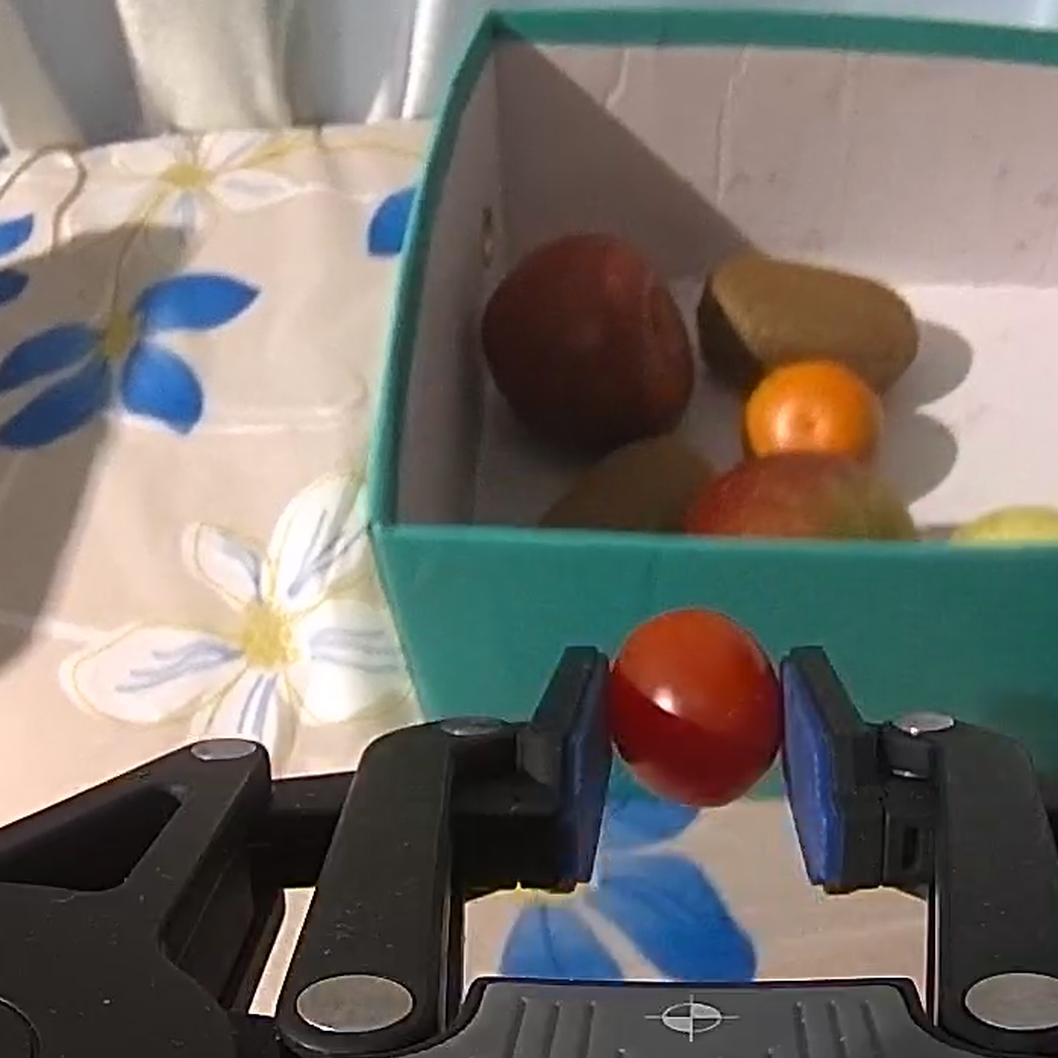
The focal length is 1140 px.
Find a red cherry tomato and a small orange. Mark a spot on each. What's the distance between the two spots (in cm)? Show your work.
Red cherry tomato: pixel (693, 705), depth ~ 13.1 cm
Small orange: pixel (810, 413), depth ~ 31.8 cm
Difference across the image ~ 4.7 cm
Depth difference = 31.8 - 13.1 = 18.7 cm
Straight-line distance = sqrt(difference across the image**2 + depth difference**2) = sqrt(4.7**2 + 18.7**2) = 19.3 cm
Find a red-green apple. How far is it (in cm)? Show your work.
Position in the image: (799, 500)
Edges: (698, 495), (898, 499)
Apparent span = sqrt((898 - 698)**2 + (499 - 495)**2) = 200 px
Real span ~ 4.7 cm
Depth = focal length * real span / apparent span = 1140 * 4.7 / 200 = 26.8 cm
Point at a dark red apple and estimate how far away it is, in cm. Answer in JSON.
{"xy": [590, 341], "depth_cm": 30.7}
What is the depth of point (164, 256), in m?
0.408
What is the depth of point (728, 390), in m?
0.367
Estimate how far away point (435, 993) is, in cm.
6.2
